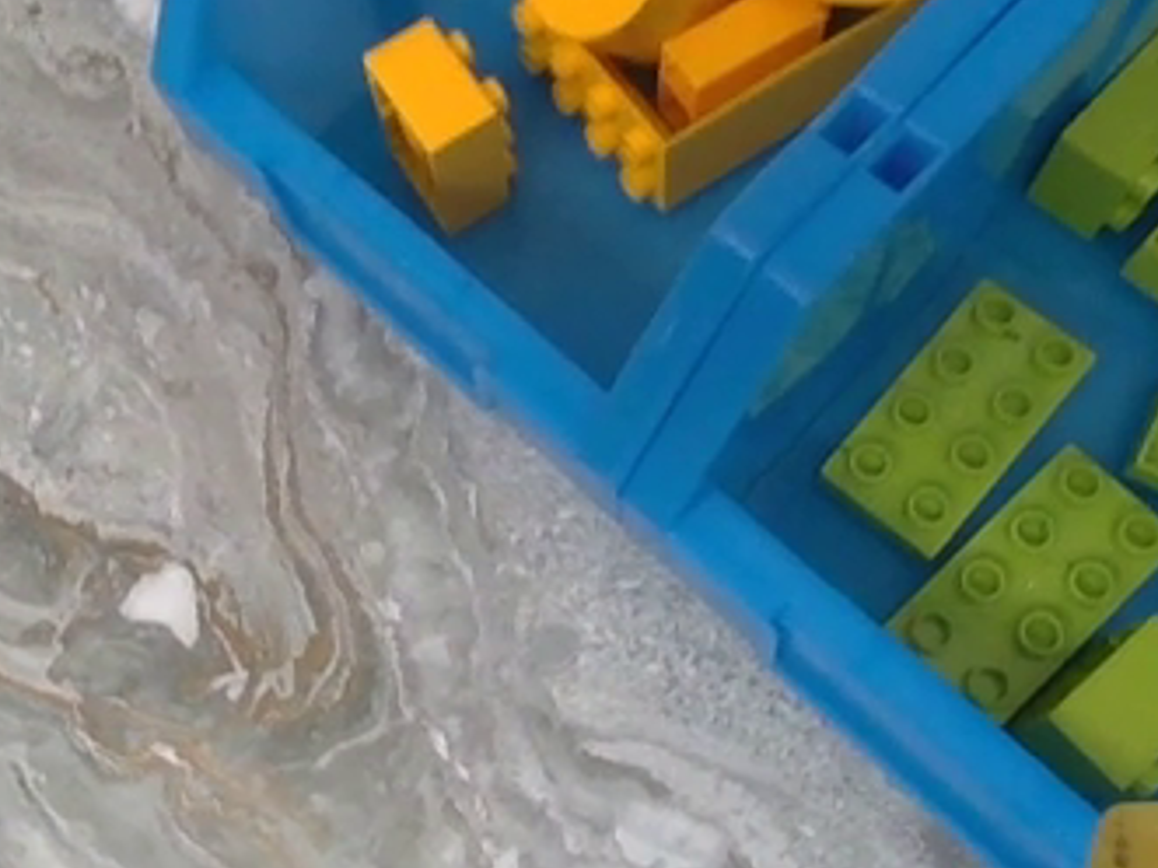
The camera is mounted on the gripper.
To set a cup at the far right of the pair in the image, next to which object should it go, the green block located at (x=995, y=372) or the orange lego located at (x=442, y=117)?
the green block
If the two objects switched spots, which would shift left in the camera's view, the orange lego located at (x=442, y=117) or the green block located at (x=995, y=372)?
the green block
